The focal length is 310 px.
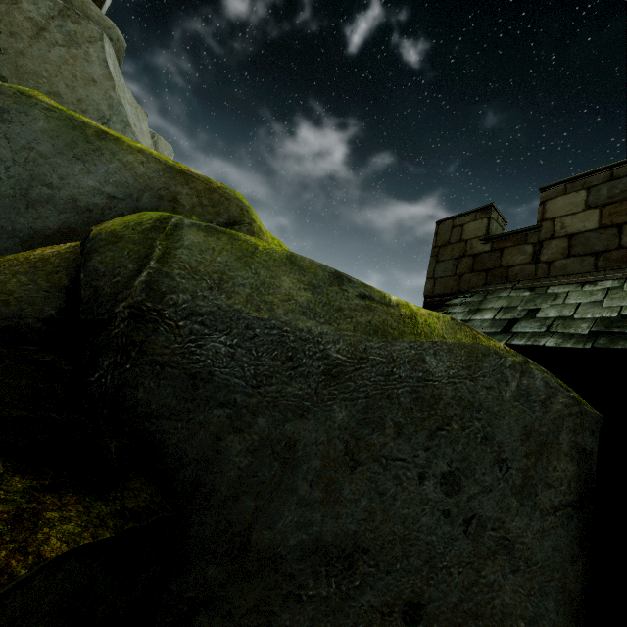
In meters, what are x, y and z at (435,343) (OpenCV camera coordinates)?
(1.08, 0.26, 2.78)

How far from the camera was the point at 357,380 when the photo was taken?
255 cm

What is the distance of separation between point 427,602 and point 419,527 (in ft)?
1.80

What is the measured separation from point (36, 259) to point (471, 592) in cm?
450

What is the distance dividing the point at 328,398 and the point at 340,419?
203 millimetres

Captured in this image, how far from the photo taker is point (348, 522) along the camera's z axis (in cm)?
249

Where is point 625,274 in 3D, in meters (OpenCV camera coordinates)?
(4.18, -0.52, 4.20)

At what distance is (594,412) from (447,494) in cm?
177

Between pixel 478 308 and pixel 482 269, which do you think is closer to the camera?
pixel 478 308

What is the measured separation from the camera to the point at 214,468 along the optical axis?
2.27 m

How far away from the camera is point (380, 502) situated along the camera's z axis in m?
2.54

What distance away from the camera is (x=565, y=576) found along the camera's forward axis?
277cm

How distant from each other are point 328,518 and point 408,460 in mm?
783

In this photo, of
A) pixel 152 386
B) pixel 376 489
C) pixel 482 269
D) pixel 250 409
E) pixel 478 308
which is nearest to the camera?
pixel 152 386

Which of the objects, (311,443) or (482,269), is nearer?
(311,443)

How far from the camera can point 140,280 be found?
2053mm

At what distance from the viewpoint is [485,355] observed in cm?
286

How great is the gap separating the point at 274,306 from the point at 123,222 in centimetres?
141

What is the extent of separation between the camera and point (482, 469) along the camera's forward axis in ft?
8.82

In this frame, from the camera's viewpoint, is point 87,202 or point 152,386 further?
point 87,202

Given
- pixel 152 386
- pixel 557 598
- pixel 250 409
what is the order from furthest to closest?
1. pixel 557 598
2. pixel 250 409
3. pixel 152 386

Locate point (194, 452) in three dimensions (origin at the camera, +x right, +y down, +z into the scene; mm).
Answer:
(-844, 983, 2223)

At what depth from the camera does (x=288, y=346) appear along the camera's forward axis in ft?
7.86
